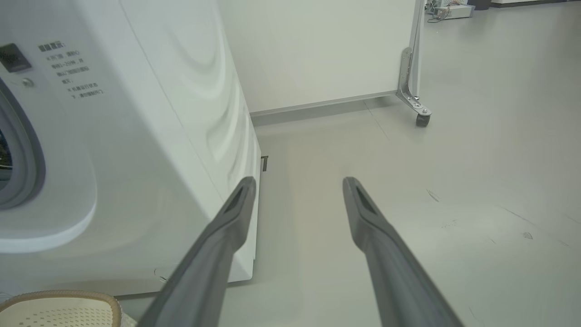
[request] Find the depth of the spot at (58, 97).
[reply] 0.182m
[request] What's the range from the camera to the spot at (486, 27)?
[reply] 1.659m
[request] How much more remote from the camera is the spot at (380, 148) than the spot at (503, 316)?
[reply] 0.385m
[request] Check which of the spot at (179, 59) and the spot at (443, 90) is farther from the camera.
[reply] The spot at (443, 90)
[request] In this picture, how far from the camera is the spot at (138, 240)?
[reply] 0.324m
